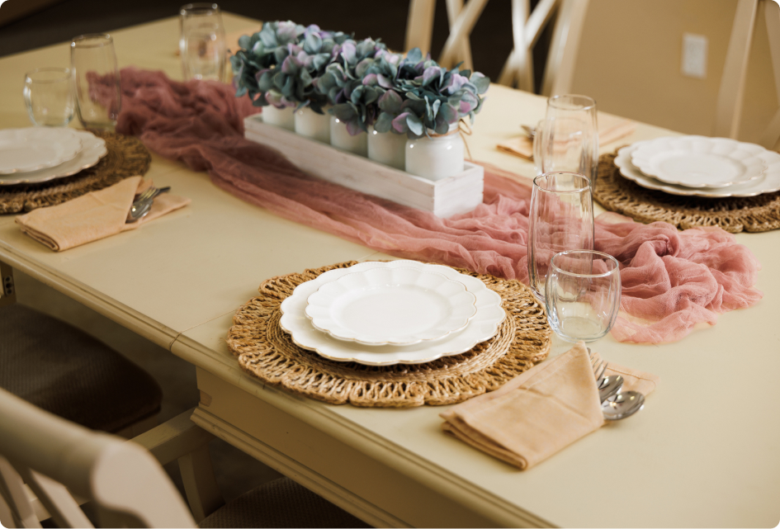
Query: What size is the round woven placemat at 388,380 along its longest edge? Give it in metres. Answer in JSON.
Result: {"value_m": 0.36}
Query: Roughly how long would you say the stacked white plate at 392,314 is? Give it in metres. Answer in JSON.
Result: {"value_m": 0.27}
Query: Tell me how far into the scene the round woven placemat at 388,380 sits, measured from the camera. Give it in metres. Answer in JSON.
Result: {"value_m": 1.26}
